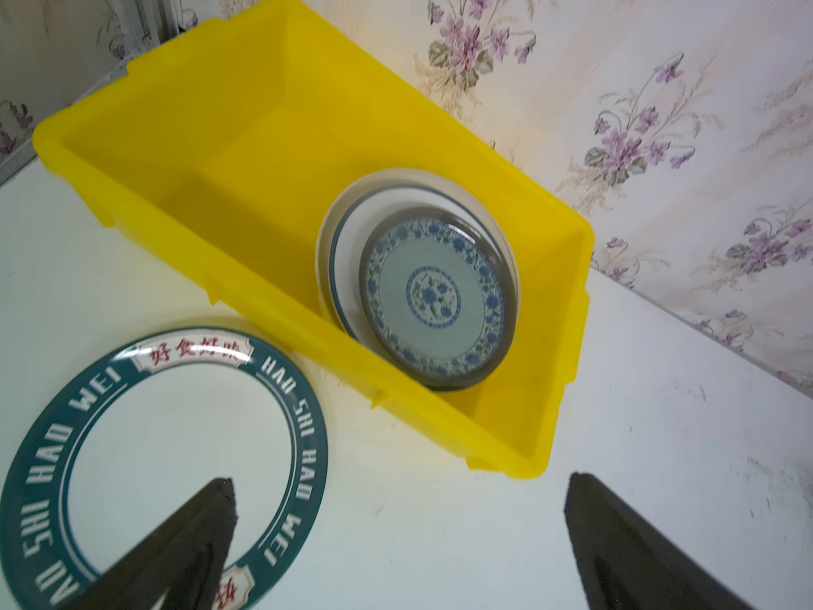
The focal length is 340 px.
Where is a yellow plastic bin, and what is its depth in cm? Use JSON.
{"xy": [212, 153], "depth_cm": 32.2}
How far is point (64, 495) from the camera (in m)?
0.208
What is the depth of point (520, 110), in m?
0.388
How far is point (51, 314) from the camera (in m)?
0.244
